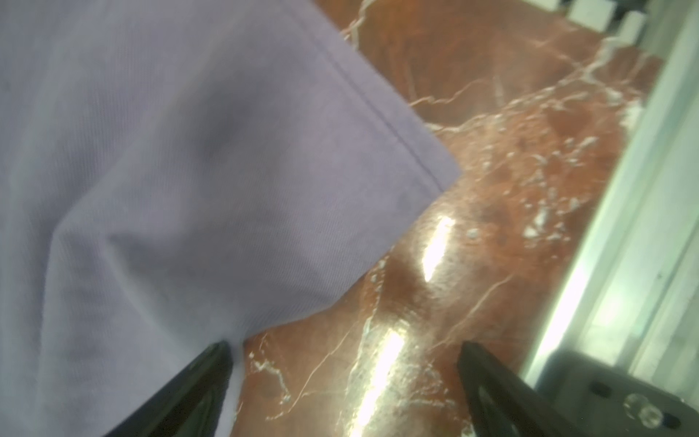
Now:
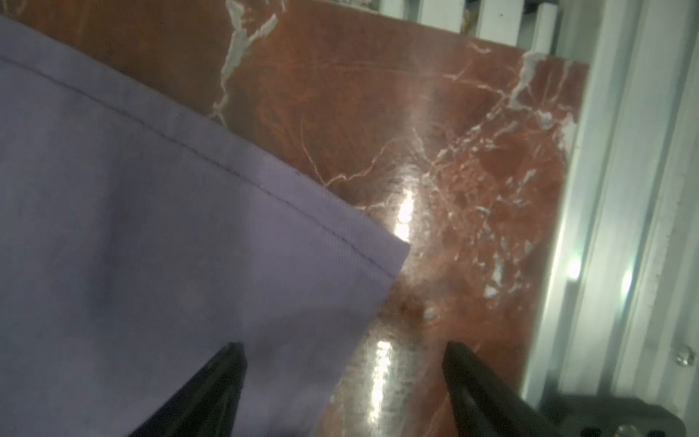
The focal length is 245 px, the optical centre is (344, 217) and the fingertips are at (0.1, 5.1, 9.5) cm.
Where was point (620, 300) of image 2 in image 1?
[656, 282]
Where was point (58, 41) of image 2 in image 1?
out of view
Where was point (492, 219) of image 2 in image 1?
[546, 169]
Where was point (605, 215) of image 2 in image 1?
[656, 197]
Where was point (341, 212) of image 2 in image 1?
[417, 128]
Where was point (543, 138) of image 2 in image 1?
[608, 112]
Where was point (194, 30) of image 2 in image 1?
out of view
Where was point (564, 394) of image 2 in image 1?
[580, 354]
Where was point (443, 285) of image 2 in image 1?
[489, 213]
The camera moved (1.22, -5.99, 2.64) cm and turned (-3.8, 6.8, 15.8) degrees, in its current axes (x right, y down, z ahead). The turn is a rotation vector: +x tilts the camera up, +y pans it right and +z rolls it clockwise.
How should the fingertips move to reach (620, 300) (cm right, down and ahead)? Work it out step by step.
In image 1: (656, 282)
Lens distortion: small
With the camera's turn undone = (656, 282) rotated by (3.8, -6.8, -15.8) degrees = (592, 186)
Disparity in y = 186 - 300 = -114 px
Pixels from centre = 186 - 217 = -31 px
Depth = (focal length * move down - pixels from centre * move ahead) / disparity = (245 * (-5.99) - (-31) * 2.64) / (-114) = (-1467.55 - (-81.84)) / (-114) = -1385.71 / (-114) = 12.2 cm
Right of the camera ≈ 13.8 cm
Down from the camera ≈ 3.9 cm
Offset = (right, down, depth) - fingertips = (13.8, 3.9, 12.2) - (0.1, 5.1, 9.5) = (13.7, -1.2, 2.7) cm
Between the fingers? no
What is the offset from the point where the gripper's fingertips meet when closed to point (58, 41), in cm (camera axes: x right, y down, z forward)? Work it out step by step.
In image 1: out of view, so can't triangulate
Estimated depth ≈ 8.8 cm
Right of the camera ≈ -10.4 cm
Down from the camera ≈ -5.9 cm
Offset = (right, down, depth) - fingertips = (-10.4, -5.9, 8.8) - (0.1, 5.1, 9.5) = (-10.5, -11.0, -0.7) cm
Between the fingers? no
